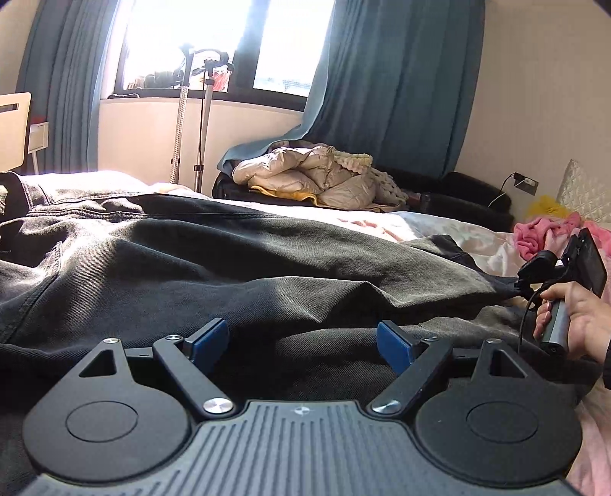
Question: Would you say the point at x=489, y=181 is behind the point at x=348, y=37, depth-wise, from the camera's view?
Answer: yes

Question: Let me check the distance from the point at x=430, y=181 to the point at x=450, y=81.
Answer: around 0.76 meters

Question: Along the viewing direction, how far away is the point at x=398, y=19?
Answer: around 1.24 meters

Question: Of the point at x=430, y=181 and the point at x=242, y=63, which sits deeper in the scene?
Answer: the point at x=430, y=181

